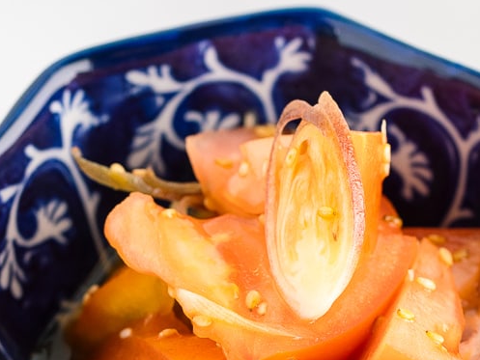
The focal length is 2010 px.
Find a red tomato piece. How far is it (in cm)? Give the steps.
Location: (252, 291)
Endpoints: (105, 234), (370, 326)
Size in the image = √((370 − 105)² + (326 − 234)²) = 281 px
Physical size ≈ 4.6 cm
Distance = focal length × physical size / size in the image = 2010 × 4.6 / 281 = 32.9 cm
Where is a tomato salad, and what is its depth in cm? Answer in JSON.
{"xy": [278, 329], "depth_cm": 32.2}
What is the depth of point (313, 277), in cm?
32.2
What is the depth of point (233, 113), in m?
0.377
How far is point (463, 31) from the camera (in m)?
0.466
